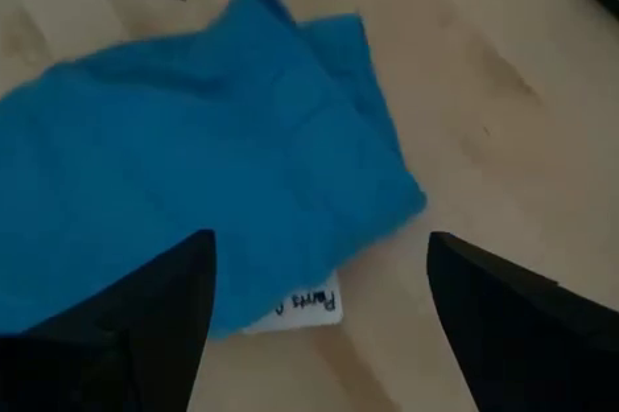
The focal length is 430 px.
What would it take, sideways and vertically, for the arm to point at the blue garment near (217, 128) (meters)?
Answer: 0.046 m to the left and 0.010 m up to line up with the blue garment.
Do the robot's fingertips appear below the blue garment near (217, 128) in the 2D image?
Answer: Yes.
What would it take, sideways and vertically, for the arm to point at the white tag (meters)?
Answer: 0.003 m to the left and 0.065 m down to line up with the white tag.
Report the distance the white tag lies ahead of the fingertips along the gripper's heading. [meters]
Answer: 0.064 m from the fingertips.
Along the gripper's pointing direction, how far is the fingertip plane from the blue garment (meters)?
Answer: About 0.096 m, forward only.
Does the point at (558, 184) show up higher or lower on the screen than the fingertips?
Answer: In the picture, the point at (558, 184) appears higher than the fingertips.
